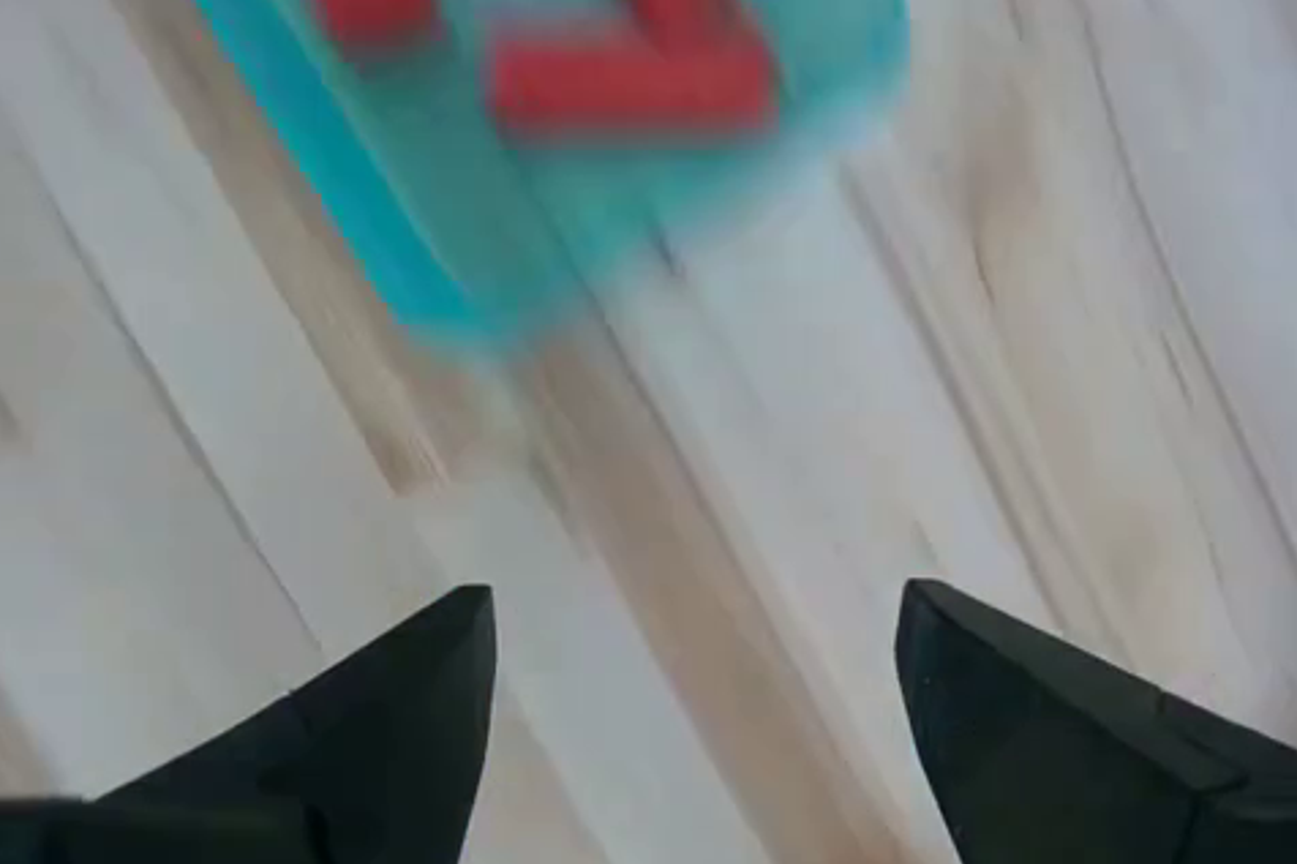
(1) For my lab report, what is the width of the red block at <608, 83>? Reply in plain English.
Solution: The red block at <608, 83> is roughly 2.5 cm across.
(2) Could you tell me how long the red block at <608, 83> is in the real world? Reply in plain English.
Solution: The estimate for the length of the red block at <608, 83> is 7.5 cm.
